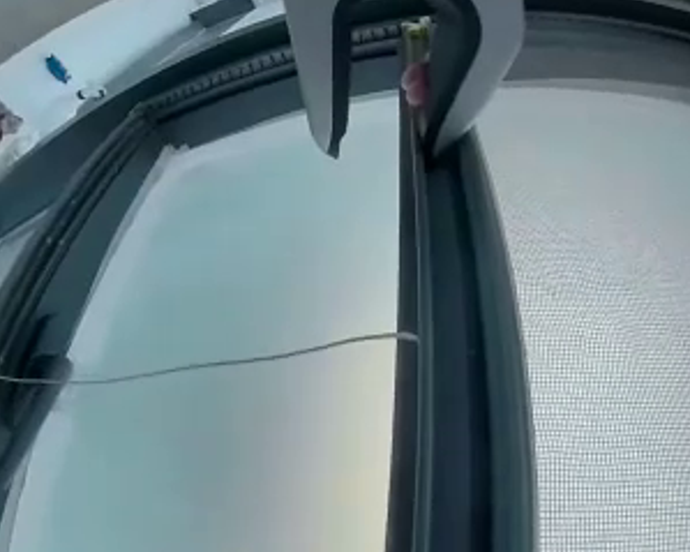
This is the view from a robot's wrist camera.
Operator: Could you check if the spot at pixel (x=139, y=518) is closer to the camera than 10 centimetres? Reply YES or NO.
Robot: NO
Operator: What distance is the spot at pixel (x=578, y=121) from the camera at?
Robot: Around 34.7 centimetres
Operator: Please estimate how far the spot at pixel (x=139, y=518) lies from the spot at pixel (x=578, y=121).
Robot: Around 53.6 centimetres
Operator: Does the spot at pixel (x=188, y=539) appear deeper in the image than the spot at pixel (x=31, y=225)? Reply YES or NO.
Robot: NO
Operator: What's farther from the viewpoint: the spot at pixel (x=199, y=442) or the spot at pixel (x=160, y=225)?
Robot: The spot at pixel (x=160, y=225)
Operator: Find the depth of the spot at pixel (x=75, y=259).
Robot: Around 33.4 centimetres
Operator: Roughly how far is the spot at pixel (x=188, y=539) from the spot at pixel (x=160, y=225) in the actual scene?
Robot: Around 34.4 centimetres
